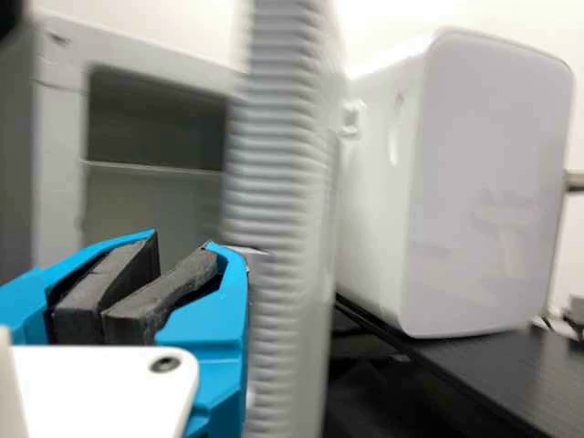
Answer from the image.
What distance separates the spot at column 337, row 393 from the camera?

Approximately 607 millimeters

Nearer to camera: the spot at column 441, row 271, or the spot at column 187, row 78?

The spot at column 187, row 78

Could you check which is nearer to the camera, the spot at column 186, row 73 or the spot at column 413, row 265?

The spot at column 186, row 73

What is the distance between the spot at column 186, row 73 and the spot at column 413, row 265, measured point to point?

Approximately 314 millimeters

